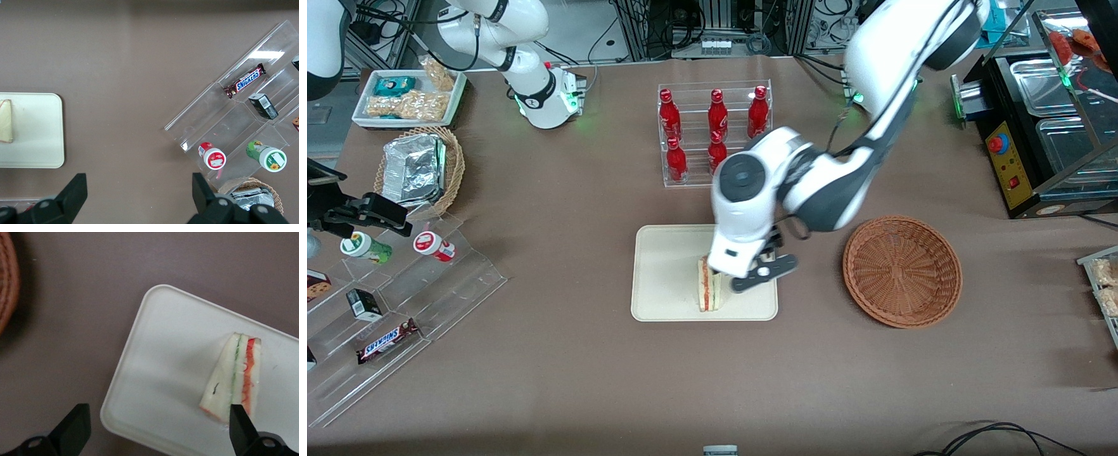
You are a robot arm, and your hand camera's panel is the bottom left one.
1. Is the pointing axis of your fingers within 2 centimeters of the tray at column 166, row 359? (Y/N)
N.
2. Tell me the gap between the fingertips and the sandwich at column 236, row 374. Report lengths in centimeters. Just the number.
24.6
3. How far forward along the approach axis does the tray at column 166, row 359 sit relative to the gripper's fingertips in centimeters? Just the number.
22.3
